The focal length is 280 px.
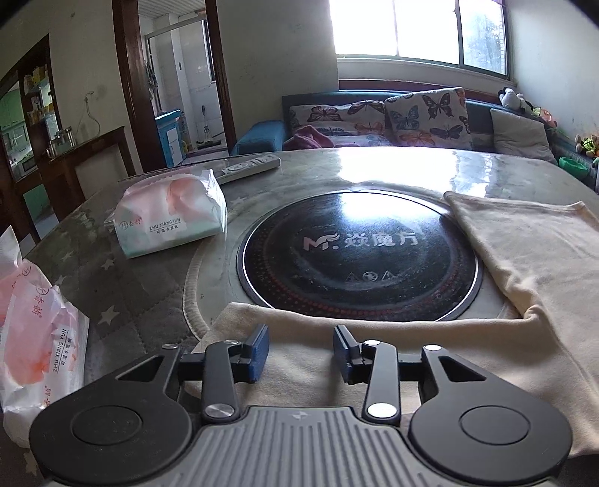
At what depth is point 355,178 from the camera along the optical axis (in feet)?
1.27

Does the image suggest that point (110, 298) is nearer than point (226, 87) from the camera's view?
Yes

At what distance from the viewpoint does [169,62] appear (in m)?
2.79

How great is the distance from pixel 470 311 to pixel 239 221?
25.7 centimetres

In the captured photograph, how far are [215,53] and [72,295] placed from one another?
1.96 metres

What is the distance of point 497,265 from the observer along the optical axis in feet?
0.66

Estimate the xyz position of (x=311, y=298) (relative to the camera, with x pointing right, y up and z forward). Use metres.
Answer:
(0.008, -0.025, 0.213)

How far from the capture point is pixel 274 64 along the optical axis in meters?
1.52

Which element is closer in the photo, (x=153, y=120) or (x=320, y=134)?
(x=320, y=134)

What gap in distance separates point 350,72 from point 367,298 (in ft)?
8.30

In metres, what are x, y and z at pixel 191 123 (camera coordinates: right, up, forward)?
(-1.599, 2.054, 3.436)

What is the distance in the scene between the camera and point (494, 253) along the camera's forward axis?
0.711 feet

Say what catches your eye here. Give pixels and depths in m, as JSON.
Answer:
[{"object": "bench", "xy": [374, 165], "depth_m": 0.434}, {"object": "cream garment", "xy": [524, 270], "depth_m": 0.194}]

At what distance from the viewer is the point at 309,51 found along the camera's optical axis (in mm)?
1476

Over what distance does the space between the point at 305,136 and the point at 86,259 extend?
1.36 meters

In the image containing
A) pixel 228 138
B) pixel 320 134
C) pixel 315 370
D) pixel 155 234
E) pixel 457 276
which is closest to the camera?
pixel 315 370

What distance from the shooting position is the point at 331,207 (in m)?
0.33

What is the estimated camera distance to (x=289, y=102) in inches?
63.40
